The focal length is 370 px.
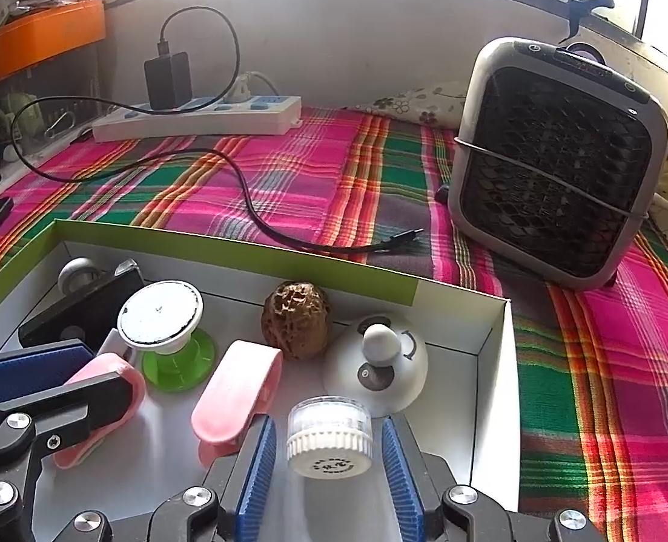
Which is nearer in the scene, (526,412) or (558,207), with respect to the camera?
(526,412)

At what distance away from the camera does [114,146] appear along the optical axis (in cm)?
36.2

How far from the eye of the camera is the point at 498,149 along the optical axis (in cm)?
18.0

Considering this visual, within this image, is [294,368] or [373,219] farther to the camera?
[373,219]

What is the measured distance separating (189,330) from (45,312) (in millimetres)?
78

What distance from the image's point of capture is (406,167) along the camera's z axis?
31.0 cm

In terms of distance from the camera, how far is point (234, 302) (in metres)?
0.170

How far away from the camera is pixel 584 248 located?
6.76 inches

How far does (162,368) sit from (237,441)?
54 millimetres

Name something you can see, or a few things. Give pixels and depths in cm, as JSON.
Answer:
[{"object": "walnut", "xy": [297, 319], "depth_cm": 13.3}, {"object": "knob", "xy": [380, 358], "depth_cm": 12.4}, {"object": "small heater", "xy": [559, 162], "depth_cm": 16.3}, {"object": "plaid cloth", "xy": [631, 380], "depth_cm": 14.8}, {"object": "white-topped green stand", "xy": [164, 327], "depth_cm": 11.8}]

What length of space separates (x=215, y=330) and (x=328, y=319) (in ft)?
0.174

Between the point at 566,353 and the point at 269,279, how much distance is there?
0.151 m

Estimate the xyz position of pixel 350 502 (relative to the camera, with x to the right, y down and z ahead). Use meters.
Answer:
(0.006, 0.075, 0.104)

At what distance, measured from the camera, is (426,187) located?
28.3cm

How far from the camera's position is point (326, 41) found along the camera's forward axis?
429 mm

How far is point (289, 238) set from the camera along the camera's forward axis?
0.680 feet

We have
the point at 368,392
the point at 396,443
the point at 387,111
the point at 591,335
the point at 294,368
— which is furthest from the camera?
the point at 387,111

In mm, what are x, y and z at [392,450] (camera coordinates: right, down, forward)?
(17, 50, 96)
